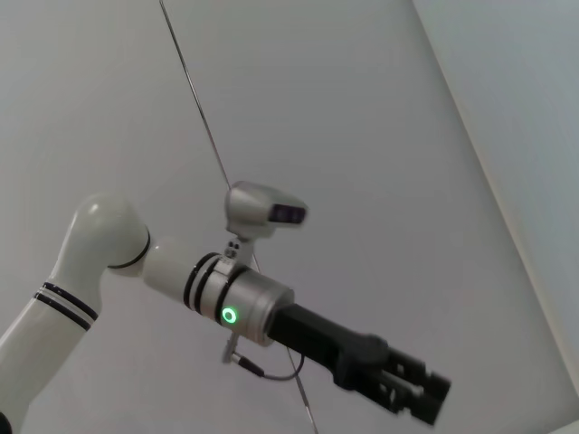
If I drew a straight line from the surface at 212,398 to the surface at 90,73, how long would it be?
=> 52.2 centimeters
Can you estimate how far the surface at 133,358 is from the surface at 240,370?
=> 15.3 centimeters
depth from camera for the surface at 240,370
=> 80.3 centimeters
